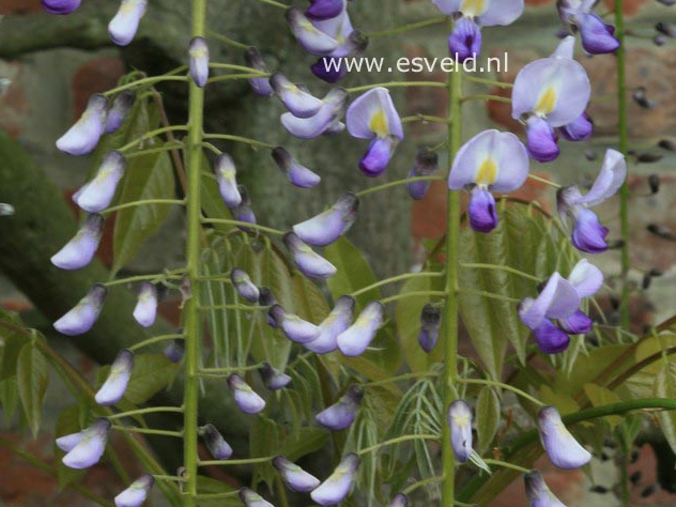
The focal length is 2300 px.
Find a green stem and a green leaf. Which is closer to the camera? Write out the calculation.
Green stem: at (452, 138), depth ~ 74.1 cm
Green leaf: at (146, 213), depth ~ 84.5 cm
Compare the depths: 74.1 < 84.5
Answer: green stem
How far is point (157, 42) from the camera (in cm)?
99.1
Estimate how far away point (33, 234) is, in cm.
102.7
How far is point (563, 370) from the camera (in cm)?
86.6
